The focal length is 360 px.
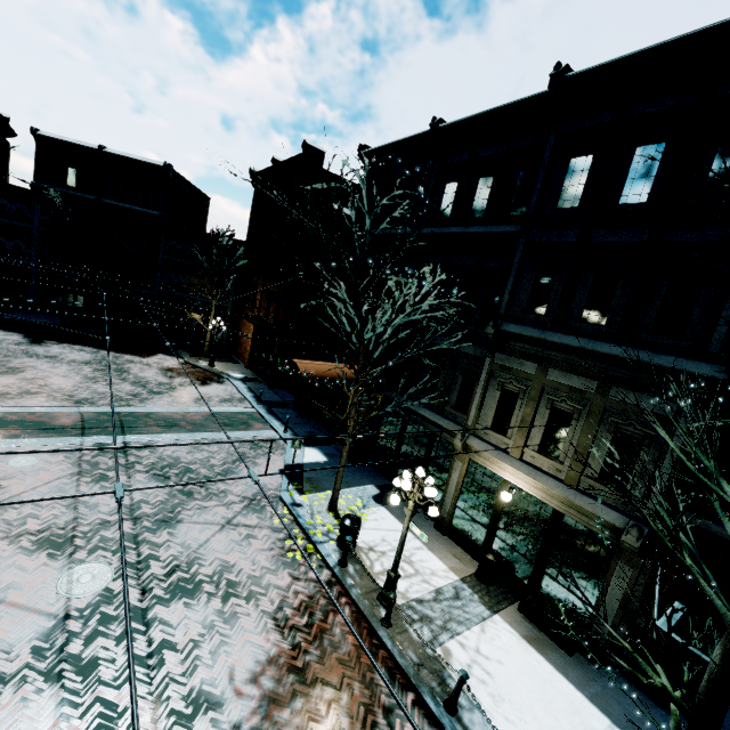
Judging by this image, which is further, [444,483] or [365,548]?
[444,483]

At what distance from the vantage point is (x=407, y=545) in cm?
1159

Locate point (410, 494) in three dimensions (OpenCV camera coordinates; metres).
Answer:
(1.05, 3.02, 8.52)

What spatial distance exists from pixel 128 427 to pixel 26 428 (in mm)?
3173

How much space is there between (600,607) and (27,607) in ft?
40.8

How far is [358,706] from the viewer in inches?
269

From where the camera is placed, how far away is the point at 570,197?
1016cm

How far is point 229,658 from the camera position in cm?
716

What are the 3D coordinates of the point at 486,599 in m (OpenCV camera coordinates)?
(3.35, 6.47, 10.07)

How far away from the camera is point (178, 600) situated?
8.12 m

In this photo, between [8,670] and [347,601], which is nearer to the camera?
[8,670]

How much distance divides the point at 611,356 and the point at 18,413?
67.4 feet

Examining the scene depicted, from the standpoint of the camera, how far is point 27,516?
951 cm

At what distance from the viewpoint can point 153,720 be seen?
19.5 feet

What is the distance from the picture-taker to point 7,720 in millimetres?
5559

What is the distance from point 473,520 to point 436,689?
5.20 m

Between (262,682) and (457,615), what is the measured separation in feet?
16.2

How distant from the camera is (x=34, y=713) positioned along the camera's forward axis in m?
5.70

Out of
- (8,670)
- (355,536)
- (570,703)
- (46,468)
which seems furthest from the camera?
(46,468)

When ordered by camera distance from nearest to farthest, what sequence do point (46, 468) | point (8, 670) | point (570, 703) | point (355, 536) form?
point (8, 670) → point (570, 703) → point (355, 536) → point (46, 468)

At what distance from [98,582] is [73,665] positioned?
6.18 feet

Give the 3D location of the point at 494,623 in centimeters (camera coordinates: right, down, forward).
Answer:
(330, 659, 931)

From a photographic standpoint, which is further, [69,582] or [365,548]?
[365,548]
